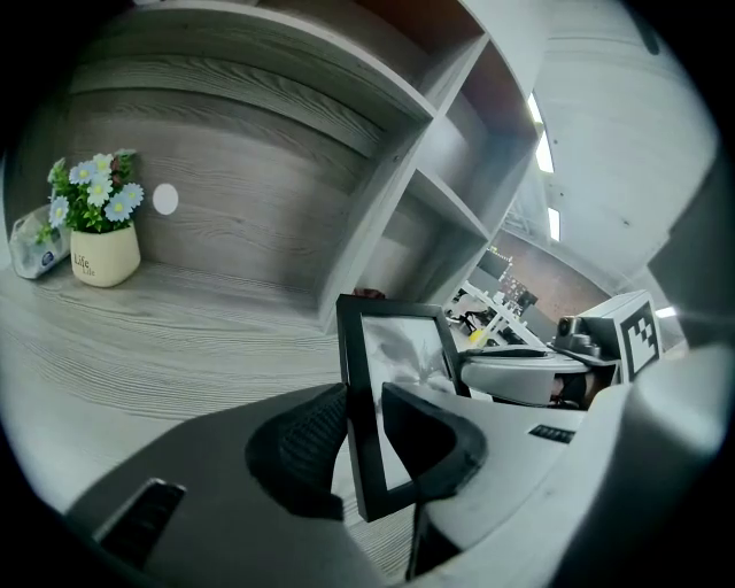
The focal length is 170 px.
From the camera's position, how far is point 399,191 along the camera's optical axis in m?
0.185

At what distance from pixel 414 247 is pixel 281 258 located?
0.999ft

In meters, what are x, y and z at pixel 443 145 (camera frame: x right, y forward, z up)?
(0.159, 0.286, 0.315)

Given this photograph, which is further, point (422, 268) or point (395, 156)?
point (422, 268)

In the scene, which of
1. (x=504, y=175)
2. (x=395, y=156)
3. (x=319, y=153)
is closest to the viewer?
(x=395, y=156)

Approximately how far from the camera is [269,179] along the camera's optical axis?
22.0 cm

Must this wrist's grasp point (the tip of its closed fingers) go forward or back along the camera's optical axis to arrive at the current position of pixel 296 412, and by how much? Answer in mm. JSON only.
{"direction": "back", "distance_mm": 51}

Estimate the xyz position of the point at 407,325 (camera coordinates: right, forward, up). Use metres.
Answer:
(0.031, 0.139, -0.027)

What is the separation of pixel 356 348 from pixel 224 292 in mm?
258

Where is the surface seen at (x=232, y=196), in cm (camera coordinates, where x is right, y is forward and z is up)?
(-21.4, 20.9, 15.0)

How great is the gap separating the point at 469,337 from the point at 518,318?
3.452ft

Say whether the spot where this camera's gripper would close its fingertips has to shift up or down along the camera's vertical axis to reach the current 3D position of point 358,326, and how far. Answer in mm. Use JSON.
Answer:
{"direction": "up", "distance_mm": 28}

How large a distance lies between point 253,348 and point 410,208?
384mm

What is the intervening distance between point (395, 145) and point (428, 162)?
0.149 m

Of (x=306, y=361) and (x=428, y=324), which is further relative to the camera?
(x=306, y=361)

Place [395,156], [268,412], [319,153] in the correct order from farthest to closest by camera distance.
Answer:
[319,153] > [395,156] > [268,412]

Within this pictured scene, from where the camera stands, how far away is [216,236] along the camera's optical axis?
227mm

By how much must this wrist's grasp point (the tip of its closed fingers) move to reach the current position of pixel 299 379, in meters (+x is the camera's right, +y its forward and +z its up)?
(-0.092, 0.076, -0.051)

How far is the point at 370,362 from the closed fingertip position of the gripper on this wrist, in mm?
12

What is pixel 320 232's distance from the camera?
0.306 meters

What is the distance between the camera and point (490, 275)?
2109 millimetres

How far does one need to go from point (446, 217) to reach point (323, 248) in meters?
0.286

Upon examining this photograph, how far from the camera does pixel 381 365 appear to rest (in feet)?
0.393

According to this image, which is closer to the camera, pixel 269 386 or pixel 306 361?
pixel 269 386

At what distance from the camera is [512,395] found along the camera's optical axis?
9.4cm

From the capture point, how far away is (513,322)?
1741 mm

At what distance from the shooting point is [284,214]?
0.856 ft
